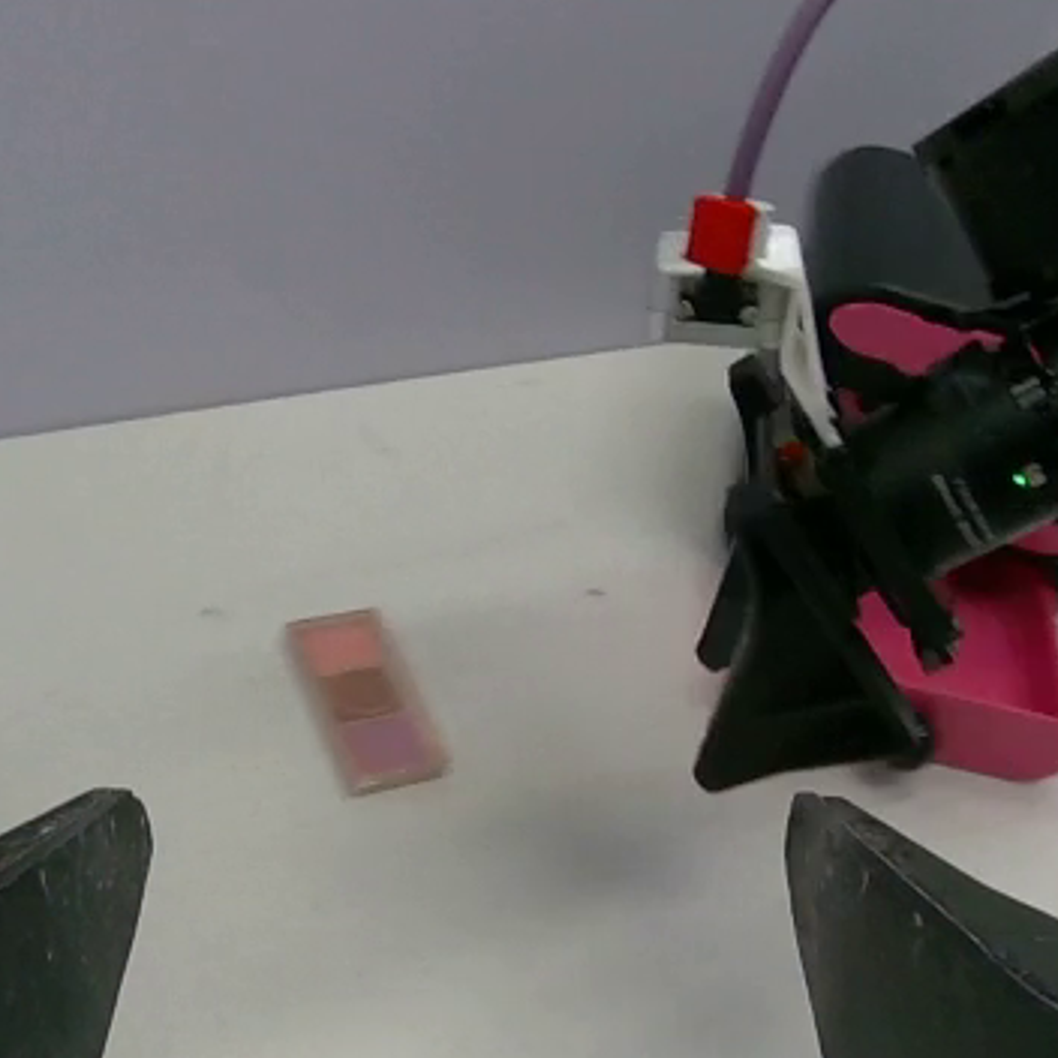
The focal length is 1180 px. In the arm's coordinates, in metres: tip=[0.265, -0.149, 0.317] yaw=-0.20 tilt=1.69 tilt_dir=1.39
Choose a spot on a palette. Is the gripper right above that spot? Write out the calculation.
Palette: pixel (383, 737)
Where the gripper would land: below the image
Error right in the image ≈ -0.003 m
Error up in the image ≈ 0.282 m
Image right, in the arm's axes = (cos(yaw), sin(yaw)) = (cos(-0.20), sin(-0.20)) = (0.980, -0.199)
Image up, in the arm's axes = (-sin(yaw), cos(yaw)) = (0.199, 0.980)
Move = error right × image right + error up × image up = -0.003 × (0.980, -0.199) + 0.282 × (0.199, 0.980) = (0.053, 0.277) m
Target = tip + move = (0.265, -0.149) + (0.053, 0.277) = (0.318, 0.128) m
Length of the move = √(0.053² + 0.277²) = 0.282 m
Lined up (within 0.02 m)? 0.282 ≥ 0.02, so no
